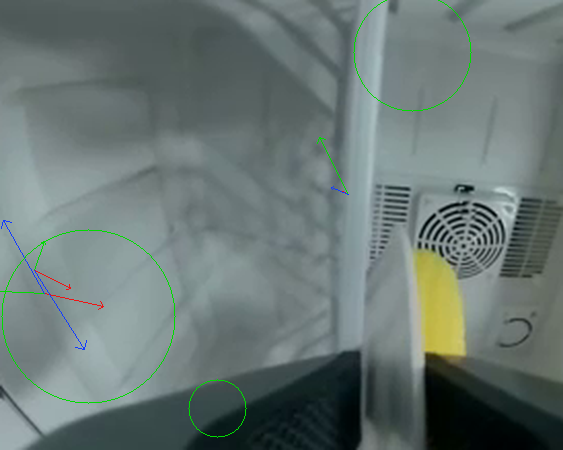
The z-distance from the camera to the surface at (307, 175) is 25.4 cm.
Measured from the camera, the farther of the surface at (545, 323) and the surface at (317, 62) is the surface at (545, 323).
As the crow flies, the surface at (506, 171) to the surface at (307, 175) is 16.7 cm.
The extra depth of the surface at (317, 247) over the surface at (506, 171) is 8.3 cm.
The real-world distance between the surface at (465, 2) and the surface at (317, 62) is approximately 11.8 cm.
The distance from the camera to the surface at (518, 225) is 21.5 cm.
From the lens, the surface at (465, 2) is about 11.1 cm away.
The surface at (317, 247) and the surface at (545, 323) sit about 26.4 cm from each other.
